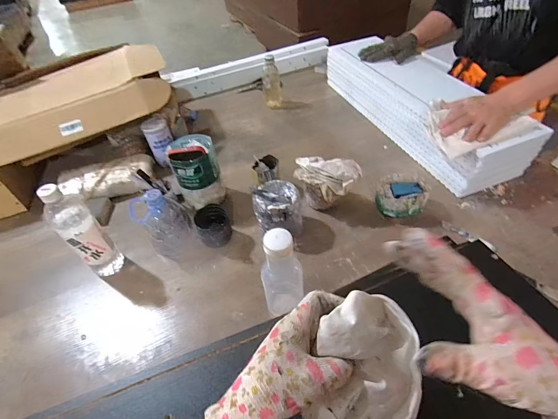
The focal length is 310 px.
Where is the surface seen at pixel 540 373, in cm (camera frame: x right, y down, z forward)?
(17.5, 11.0, 20.7)

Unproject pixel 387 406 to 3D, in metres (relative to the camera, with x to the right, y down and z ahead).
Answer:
(0.098, 0.177, 0.278)

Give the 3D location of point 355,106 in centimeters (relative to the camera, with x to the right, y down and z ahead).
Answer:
(25.6, -34.3, 102.9)

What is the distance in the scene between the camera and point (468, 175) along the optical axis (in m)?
0.69

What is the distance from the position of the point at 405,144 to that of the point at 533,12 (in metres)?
0.40

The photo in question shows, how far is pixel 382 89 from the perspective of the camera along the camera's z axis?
0.90 metres

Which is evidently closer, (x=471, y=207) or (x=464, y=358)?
(x=464, y=358)

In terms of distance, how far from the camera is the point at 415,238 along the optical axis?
10.16 inches

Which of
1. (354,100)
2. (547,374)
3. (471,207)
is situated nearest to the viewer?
(547,374)

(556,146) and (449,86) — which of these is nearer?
(449,86)

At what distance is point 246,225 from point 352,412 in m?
0.49

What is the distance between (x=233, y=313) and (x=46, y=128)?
69.2cm

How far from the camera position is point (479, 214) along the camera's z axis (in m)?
0.69

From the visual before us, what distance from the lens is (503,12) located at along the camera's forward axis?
0.79 m

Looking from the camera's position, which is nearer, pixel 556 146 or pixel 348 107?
pixel 348 107

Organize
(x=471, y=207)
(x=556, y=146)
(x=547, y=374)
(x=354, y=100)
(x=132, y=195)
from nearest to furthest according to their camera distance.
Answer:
(x=547, y=374)
(x=471, y=207)
(x=132, y=195)
(x=354, y=100)
(x=556, y=146)

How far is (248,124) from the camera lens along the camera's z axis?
1.03 metres

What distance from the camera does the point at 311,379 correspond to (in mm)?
242

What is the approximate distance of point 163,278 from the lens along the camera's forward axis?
63.4cm

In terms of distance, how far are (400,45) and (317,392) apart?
101.8 cm

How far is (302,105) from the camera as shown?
108.9 centimetres

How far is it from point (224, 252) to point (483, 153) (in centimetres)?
57.8

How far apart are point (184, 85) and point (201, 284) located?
2.680 ft
